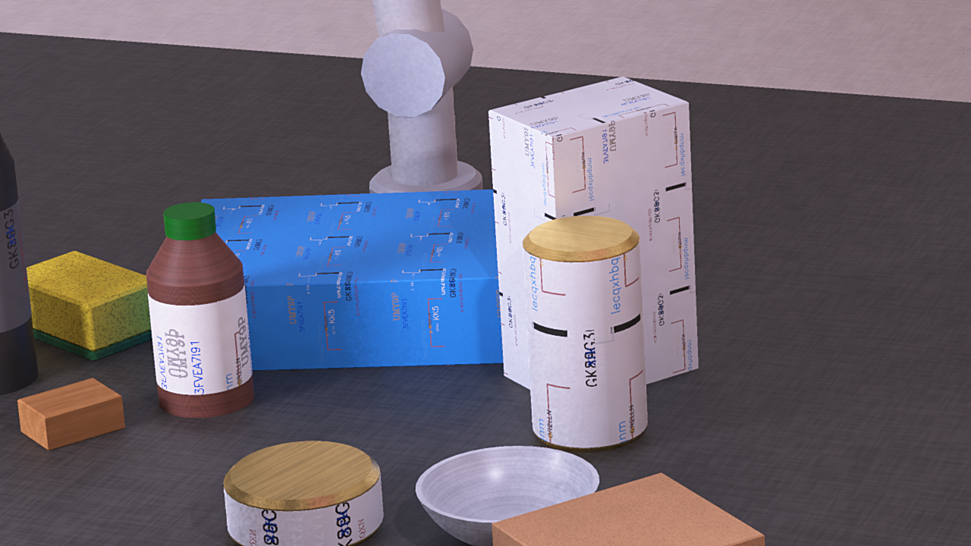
How long is the bottle located at column 199, row 318 at its longest point?
Answer:
Looks like 0.13 m.
If you measured the block located at column 70, row 414 with a tape, what would you get along its longest side?
Answer:
Somewhere around 0.06 m.
For my lab report, what is the width of the bottle located at column 199, row 318?
Answer:
Somewhere near 0.06 m.
Work out how far the block located at column 70, row 414 is from the camera's viewpoint.
Answer:
1.93 m, roughly.
how far the block located at column 70, row 414 from the sponge located at column 88, row 305
Answer:
~0.13 m
